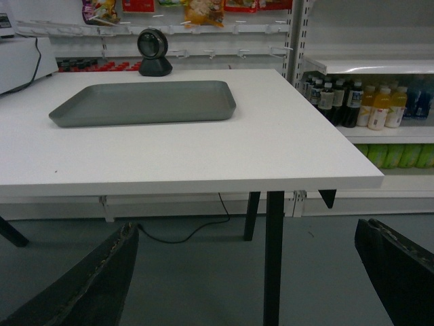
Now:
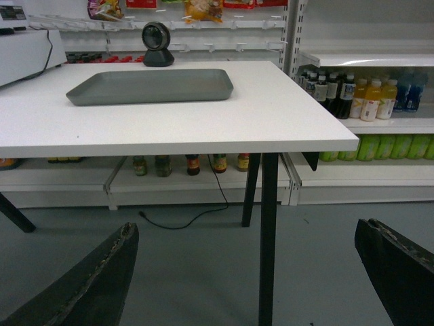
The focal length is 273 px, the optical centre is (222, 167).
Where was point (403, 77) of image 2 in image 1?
[412, 84]
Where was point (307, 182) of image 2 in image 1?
[312, 194]
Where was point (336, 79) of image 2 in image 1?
[342, 86]
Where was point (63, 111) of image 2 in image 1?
[44, 134]
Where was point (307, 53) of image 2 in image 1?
[312, 59]
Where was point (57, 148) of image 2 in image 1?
[33, 187]
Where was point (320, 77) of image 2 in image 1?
[326, 84]
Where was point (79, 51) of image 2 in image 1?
[73, 57]
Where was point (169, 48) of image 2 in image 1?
[167, 55]
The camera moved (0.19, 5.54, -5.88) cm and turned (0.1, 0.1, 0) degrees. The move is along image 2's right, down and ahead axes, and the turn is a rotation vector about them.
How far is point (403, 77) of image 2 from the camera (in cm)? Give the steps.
In image 1: (412, 84)
Lens distortion: small
Corrected for the turn = (412, 84) rotated by (-0.1, -0.1, 0) degrees = (411, 85)
Shift in x = 411 - 403 = 8 px, too small to triangulate
Estimated depth ≈ 139.5 cm
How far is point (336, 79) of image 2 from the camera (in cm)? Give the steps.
In image 1: (342, 86)
Lens distortion: small
Corrected for the turn = (342, 86) rotated by (-0.1, -0.1, 0) degrees = (341, 87)
Shift in y = 87 - 79 = 8 px, too small to triangulate
Estimated depth ≈ 131.9 cm
